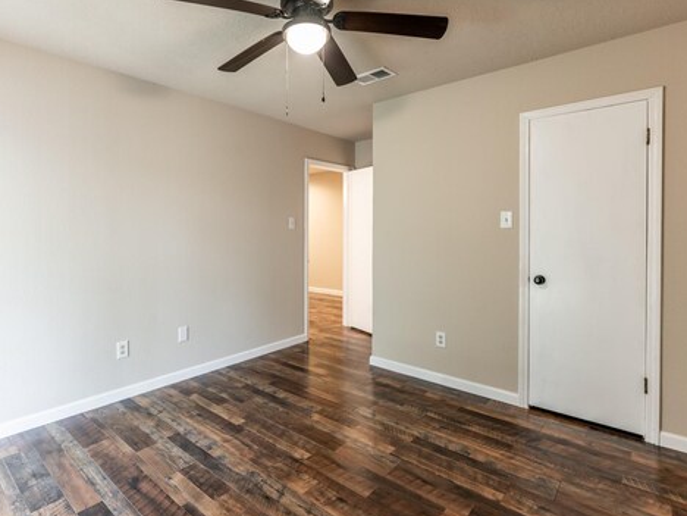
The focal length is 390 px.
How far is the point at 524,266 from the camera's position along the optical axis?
297cm

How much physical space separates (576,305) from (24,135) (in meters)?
3.77

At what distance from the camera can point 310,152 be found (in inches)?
175

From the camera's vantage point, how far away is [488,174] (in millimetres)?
3082

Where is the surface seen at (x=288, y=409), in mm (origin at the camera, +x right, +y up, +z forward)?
(-410, -1074, 2831)

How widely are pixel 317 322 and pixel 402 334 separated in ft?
6.72

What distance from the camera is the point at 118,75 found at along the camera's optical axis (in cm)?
272

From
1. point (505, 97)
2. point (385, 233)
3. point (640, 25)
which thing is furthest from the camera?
point (385, 233)

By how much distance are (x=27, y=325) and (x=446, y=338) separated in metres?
3.05

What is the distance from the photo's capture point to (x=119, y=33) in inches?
84.8

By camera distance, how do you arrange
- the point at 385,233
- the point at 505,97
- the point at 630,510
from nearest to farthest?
the point at 630,510 < the point at 505,97 < the point at 385,233

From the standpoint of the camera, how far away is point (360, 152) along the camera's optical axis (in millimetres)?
5163

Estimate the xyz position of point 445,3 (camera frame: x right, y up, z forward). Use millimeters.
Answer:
(520, 1326, 2043)

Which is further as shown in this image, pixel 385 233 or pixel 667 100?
pixel 385 233

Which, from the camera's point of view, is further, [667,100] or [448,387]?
[448,387]

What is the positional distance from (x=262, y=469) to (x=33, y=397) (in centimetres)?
163

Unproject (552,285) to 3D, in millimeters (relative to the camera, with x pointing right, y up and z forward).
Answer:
(1418, -183, 2876)

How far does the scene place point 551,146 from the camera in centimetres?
281

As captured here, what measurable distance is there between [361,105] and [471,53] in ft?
3.97

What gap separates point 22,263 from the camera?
7.65 ft

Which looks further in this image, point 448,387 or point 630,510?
point 448,387

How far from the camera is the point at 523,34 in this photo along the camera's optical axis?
2.43 m

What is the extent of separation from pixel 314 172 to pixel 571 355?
5.35 metres
